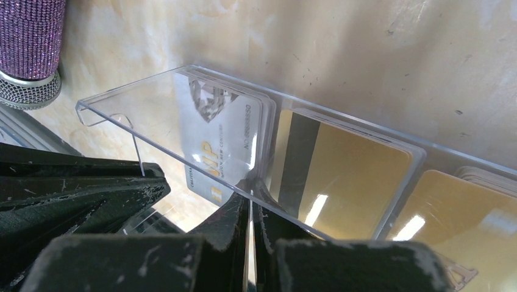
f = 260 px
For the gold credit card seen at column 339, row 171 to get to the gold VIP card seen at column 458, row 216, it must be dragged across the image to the right.
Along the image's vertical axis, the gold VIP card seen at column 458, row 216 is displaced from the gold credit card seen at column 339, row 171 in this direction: down.
